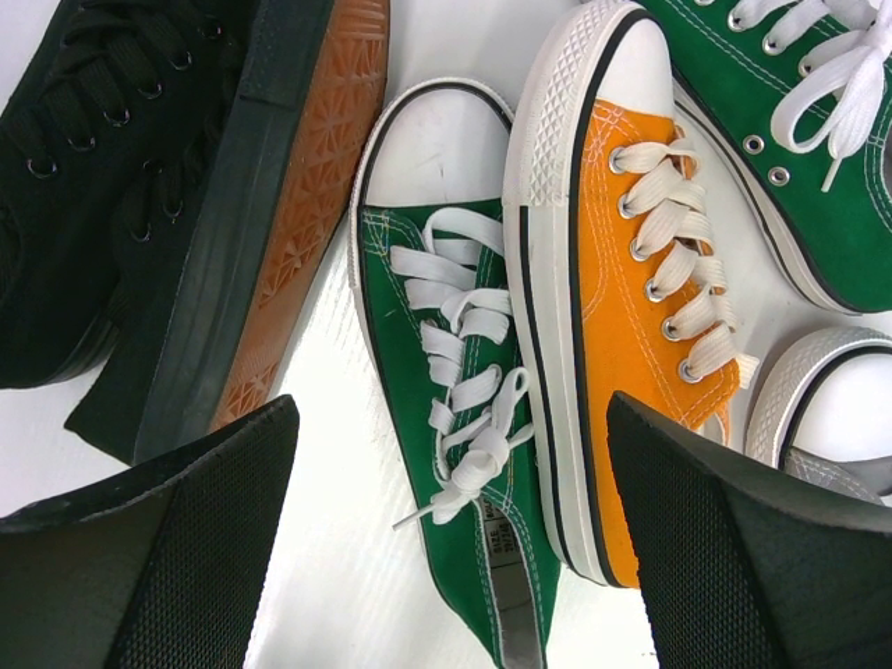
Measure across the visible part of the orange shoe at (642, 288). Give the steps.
Actual size ≈ 7.6 cm
Opposite edges: (515, 308), (723, 276)
Apparent size = √((723 - 515)² + (308 - 276)²) = 210 px
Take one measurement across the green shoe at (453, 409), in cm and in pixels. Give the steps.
Actual size ≈ 23.5 cm
Opposite edges: (419, 86), (477, 636)
Apparent size = √((477 - 419)² + (636 - 86)²) = 553 px
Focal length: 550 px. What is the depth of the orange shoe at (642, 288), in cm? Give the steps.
Depth = focal length · actual size / apparent size = 550 · 7.6 / 210 = 19.9 cm
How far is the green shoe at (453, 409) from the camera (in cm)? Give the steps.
Depth = focal length · actual size / apparent size = 550 · 23.5 / 553 = 23.4 cm
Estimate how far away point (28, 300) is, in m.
0.210
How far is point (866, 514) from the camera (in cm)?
6.7
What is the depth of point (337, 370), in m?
0.275
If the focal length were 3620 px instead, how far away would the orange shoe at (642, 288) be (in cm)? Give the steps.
Depth = focal length · actual size / apparent size = 3620 · 7.6 / 210 = 131.0 cm
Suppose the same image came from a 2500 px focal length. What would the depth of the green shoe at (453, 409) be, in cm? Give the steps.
Depth = focal length · actual size / apparent size = 2500 · 23.5 / 553 = 106.2 cm
